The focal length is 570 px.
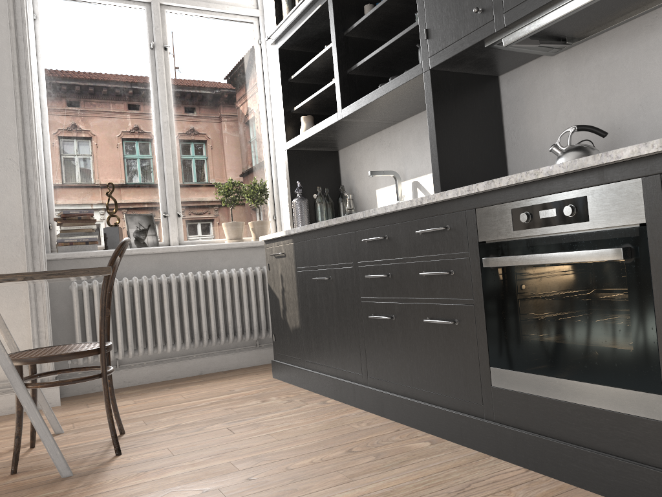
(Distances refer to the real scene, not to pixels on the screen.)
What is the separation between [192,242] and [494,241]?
9.81 feet

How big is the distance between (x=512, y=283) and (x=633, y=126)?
804 millimetres

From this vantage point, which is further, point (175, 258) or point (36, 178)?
point (175, 258)

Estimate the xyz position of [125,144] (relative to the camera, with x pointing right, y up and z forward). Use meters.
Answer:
(-1.54, 0.81, 4.30)

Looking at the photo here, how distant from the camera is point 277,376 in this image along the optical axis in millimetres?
3771

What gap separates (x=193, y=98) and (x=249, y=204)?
948 millimetres

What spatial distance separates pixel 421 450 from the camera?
6.98ft

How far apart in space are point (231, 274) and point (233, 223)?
16.6 inches

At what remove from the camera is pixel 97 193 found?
4.19 meters

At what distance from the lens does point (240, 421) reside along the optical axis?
9.10 feet

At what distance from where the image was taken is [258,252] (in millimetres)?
4480

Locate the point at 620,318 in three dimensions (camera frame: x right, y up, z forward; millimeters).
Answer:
(780, -176, 1546)

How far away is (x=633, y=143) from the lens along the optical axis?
2127 millimetres

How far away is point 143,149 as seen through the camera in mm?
4356

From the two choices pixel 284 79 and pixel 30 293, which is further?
pixel 284 79

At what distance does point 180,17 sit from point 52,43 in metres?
0.99

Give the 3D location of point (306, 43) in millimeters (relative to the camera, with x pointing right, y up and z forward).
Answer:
(-164, 1423, 3881)

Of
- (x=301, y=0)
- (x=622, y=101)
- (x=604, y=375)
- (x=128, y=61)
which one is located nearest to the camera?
(x=604, y=375)

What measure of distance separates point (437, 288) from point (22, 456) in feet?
6.32

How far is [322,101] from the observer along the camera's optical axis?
12.3 ft

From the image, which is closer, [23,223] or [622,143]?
[622,143]

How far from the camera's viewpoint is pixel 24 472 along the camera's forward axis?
7.44ft

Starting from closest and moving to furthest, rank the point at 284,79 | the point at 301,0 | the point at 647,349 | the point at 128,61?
the point at 647,349
the point at 301,0
the point at 284,79
the point at 128,61
